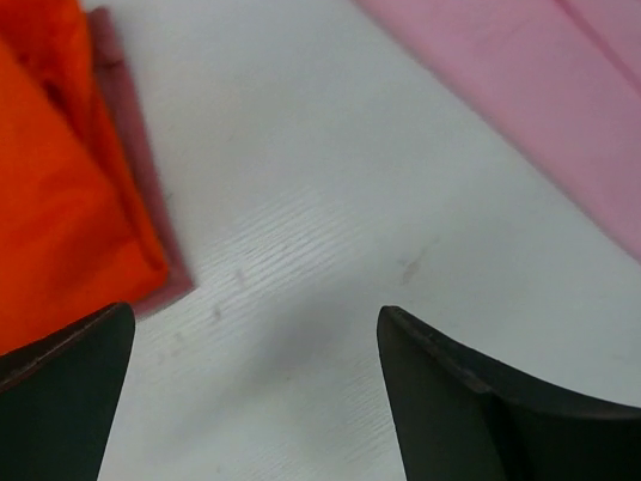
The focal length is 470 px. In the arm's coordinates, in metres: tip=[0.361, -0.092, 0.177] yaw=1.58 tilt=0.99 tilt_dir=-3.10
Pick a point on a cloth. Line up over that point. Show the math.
Cloth: pixel (547, 48)
Going straight down, the gripper lands at: (276, 310)
Offset right in the picture ≈ 0.177 m
Offset up in the picture ≈ 0.171 m
Picture right, in the arm's axes = (cos(yaw), sin(yaw)) = (cos(1.58), sin(1.58)) = (-0.009, 1.000)
Picture up, in the arm's axes = (-sin(yaw), cos(yaw)) = (-1.000, -0.009)
Move = offset right × picture right + offset up × picture up = 0.177 × (-0.009, 1.000) + 0.171 × (-1.000, -0.009) = (-0.173, 0.175) m
Goal = tip + move = (0.361, -0.092) + (-0.173, 0.175) = (0.188, 0.083) m
Length of the move = √((-0.173)² + 0.175²) = 0.246 m
Lined up before the move (within 0.02 m)? 0.246 ≥ 0.02, so no
